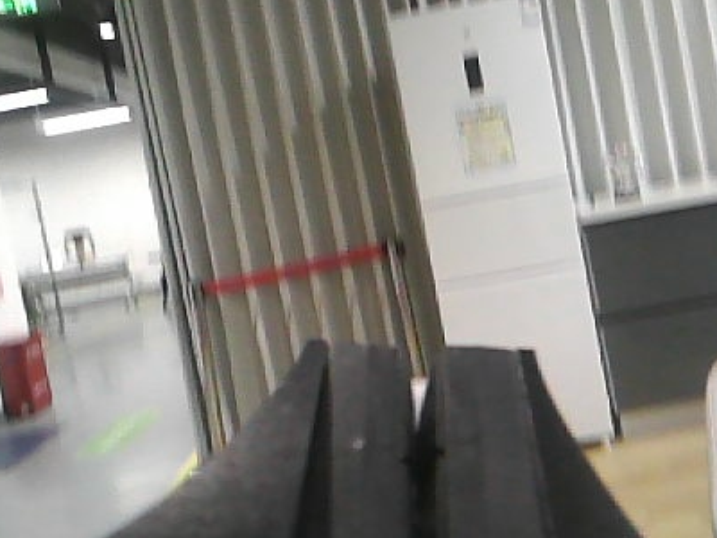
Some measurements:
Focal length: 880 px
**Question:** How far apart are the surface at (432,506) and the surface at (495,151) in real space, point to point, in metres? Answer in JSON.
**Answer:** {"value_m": 3.263}

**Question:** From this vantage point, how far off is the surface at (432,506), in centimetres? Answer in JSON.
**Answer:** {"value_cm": 8.5}

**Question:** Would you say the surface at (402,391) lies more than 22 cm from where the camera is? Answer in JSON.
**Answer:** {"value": false}

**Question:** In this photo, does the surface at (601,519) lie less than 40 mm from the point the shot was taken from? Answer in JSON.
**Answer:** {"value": false}

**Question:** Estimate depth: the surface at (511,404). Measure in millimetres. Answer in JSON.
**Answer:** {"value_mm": 99}

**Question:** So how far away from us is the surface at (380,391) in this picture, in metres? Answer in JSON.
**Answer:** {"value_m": 0.104}

